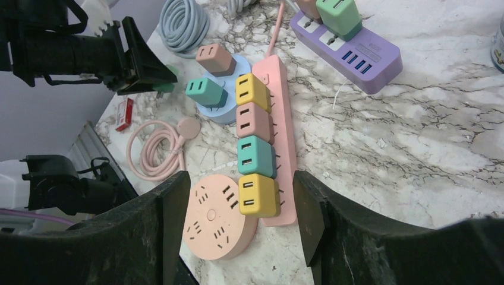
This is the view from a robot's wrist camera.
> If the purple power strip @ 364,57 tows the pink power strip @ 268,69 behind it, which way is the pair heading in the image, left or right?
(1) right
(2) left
(1)
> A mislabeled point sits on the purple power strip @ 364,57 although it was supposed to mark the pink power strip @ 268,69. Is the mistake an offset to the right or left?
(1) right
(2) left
(1)
